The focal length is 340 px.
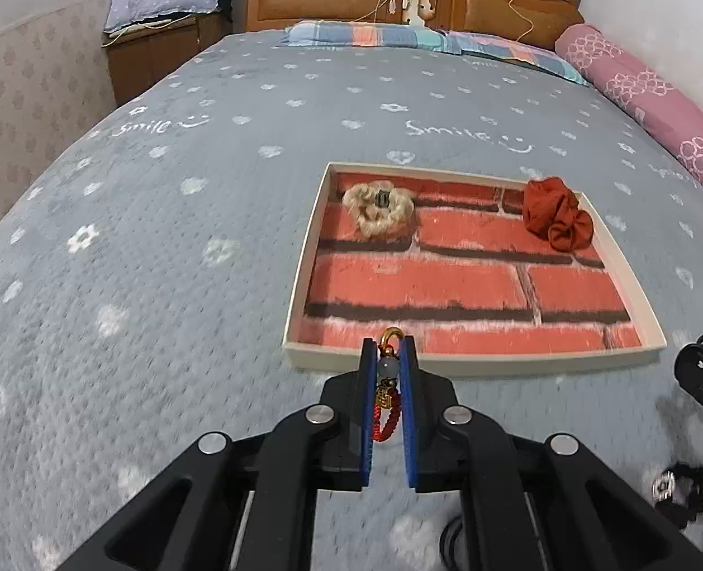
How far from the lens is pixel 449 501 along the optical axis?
18.5cm

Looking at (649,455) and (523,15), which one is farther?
(523,15)

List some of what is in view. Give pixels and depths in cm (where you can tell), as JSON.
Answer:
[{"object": "red cord bracelet", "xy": [388, 411]}, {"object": "rust-red scrunchie", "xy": [555, 213], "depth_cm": 31.9}, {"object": "tray", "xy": [471, 363], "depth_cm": 23.2}, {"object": "beige scrunchie", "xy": [379, 207], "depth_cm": 34.4}]

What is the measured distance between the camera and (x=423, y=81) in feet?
2.470

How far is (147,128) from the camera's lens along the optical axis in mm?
539

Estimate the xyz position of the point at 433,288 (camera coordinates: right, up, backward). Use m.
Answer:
(0.072, -0.002, -0.300)

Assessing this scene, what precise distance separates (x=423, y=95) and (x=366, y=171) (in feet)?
1.431

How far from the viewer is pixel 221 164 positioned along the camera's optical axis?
441 mm

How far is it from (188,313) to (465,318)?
0.237m

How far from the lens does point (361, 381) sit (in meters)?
0.087

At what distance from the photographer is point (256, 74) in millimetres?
771

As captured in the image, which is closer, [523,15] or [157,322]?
[157,322]

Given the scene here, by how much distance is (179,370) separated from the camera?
23.9cm

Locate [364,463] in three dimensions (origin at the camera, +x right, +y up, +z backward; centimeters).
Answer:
(0.2, -3.6, -6.3)

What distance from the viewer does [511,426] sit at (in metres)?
0.216

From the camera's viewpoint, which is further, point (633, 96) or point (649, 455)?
point (633, 96)

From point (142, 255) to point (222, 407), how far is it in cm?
19.7

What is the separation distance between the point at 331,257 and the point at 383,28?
1217 mm
